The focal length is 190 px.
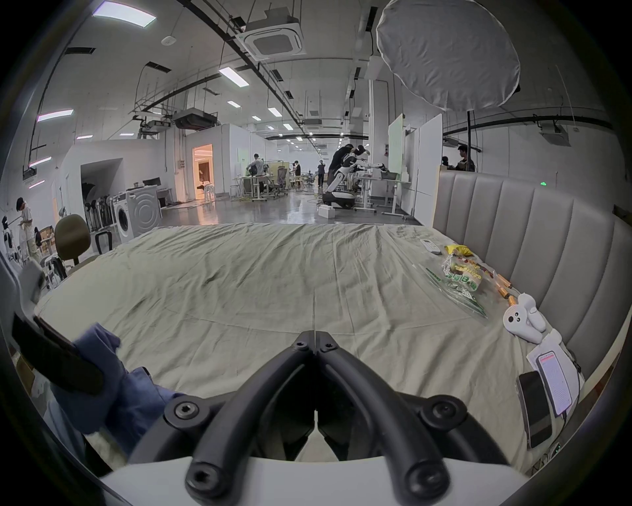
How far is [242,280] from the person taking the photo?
481 millimetres

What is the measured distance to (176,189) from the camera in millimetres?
5634

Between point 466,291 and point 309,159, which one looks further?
point 309,159

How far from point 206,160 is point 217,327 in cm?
815.8

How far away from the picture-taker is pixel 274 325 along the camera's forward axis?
341mm

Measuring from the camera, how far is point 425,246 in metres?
0.699

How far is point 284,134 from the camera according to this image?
653.1 centimetres

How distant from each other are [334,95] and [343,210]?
5593 mm

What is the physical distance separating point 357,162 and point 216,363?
13.897 ft

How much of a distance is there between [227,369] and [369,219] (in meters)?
3.311

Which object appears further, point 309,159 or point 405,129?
point 309,159

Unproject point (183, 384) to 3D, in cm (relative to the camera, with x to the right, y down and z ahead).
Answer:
(-20.6, 20.5, 19.3)

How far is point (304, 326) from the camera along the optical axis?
1.118ft

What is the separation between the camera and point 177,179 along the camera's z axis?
18.407 ft

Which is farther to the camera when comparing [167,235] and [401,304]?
[167,235]

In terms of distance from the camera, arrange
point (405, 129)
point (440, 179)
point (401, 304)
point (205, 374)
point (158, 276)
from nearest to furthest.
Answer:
point (205, 374), point (401, 304), point (158, 276), point (440, 179), point (405, 129)

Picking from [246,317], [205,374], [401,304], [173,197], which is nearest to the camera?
[205,374]

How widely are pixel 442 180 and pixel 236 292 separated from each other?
1.096 metres

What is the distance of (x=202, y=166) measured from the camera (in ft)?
20.304

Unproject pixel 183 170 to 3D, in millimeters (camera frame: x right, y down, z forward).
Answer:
(-5344, -3326, 5803)

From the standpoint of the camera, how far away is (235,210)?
4.332m

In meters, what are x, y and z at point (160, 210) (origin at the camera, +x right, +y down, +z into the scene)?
(-2.363, -0.650, 2.140)

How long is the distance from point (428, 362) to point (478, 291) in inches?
12.37
